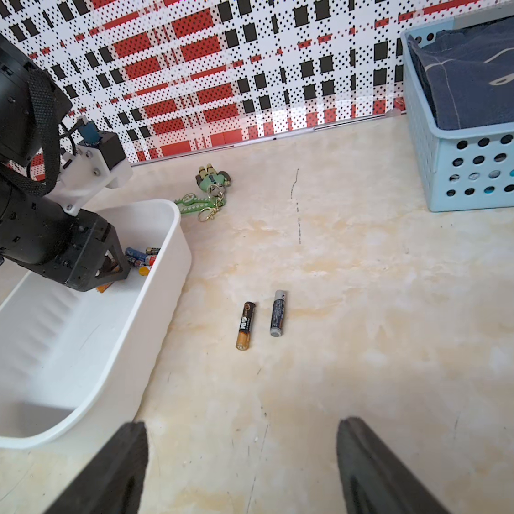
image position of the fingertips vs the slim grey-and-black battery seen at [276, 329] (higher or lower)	lower
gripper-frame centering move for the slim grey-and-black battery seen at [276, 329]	32 mm to the right, then 74 mm down
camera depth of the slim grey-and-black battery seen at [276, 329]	265 mm
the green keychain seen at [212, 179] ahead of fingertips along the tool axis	395 mm
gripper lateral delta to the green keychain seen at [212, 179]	41 mm to the left
